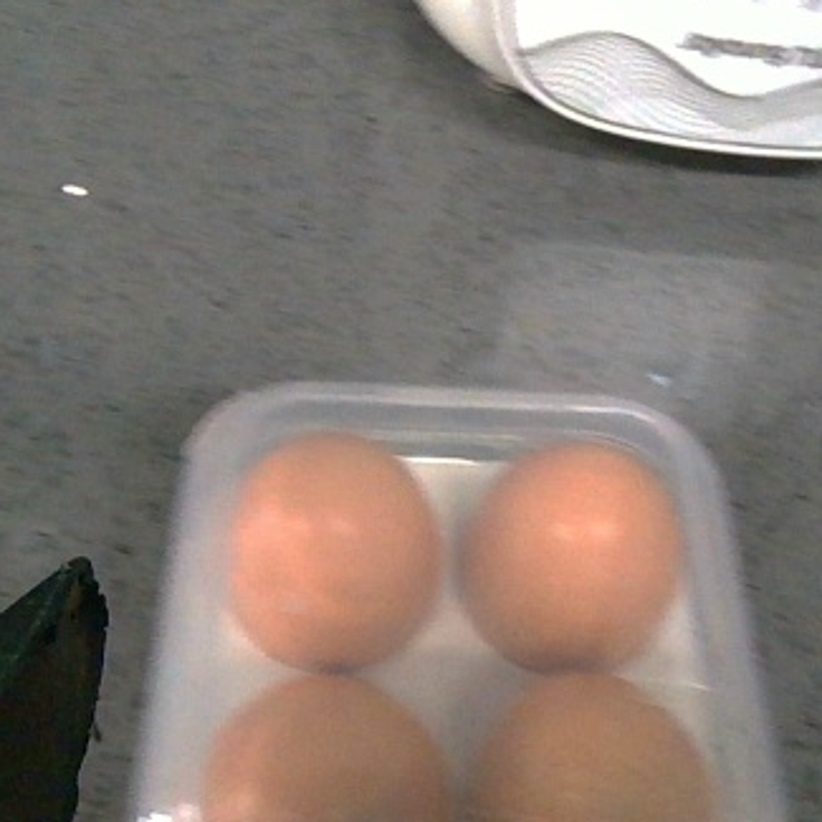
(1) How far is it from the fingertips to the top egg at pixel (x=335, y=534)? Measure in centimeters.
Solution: about 7.1 centimeters
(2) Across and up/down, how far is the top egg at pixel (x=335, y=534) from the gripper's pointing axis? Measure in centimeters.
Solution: 2.3 centimeters left / 3.6 centimeters down
